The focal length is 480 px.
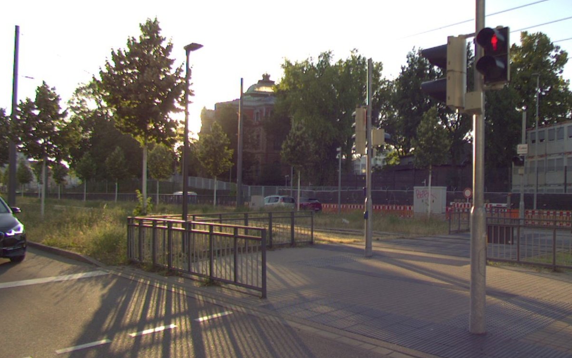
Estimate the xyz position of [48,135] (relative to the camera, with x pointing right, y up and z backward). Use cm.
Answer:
(-992, 177, -2160)

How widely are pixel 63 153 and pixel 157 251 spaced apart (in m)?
13.9

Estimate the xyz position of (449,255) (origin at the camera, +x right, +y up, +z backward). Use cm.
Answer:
(413, -186, -1157)

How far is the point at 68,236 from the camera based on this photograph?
15.1m

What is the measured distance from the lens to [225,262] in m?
10.3

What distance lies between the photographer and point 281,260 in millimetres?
10228

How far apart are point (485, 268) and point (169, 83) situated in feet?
29.8

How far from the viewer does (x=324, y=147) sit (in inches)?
2632

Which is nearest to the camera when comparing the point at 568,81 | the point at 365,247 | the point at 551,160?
the point at 365,247

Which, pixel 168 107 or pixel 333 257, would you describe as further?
pixel 168 107

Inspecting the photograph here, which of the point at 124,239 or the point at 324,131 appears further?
the point at 324,131

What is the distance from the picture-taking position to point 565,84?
57.8 m

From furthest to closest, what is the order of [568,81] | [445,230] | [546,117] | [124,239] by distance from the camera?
[568,81]
[546,117]
[445,230]
[124,239]

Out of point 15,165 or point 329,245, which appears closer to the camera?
point 329,245

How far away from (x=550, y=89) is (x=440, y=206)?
3541 cm

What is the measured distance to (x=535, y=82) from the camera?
53.0 metres

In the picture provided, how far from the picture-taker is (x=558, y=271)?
27.1 feet

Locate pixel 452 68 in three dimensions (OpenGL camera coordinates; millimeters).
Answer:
(1755, 1136, -4868)

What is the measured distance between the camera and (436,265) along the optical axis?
9.20m

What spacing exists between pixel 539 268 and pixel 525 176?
138 ft

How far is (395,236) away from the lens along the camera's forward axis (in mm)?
17995

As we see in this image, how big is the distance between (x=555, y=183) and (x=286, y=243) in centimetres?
3863

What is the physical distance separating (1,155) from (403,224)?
76.0ft
